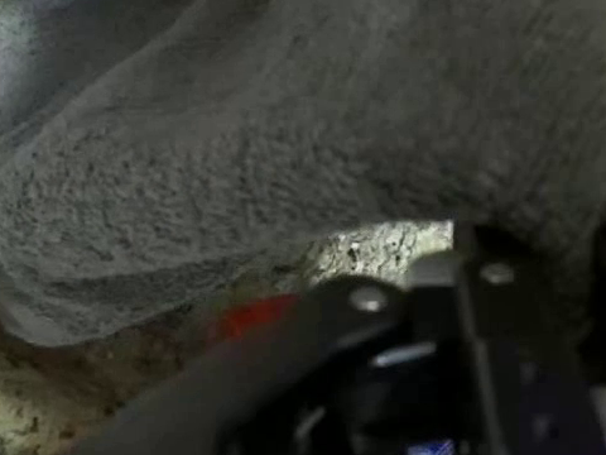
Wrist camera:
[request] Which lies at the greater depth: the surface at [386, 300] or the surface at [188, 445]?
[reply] The surface at [386, 300].
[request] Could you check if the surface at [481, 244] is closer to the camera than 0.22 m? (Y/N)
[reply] Y
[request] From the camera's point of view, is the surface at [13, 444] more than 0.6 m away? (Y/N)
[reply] N
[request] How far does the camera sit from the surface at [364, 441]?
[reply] I'd say 0.124 m.
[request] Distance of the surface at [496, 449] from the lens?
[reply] Somewhere near 0.087 m.
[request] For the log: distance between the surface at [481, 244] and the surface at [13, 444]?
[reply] 0.284 m
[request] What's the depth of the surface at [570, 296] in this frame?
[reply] Roughly 0.144 m from the viewpoint.
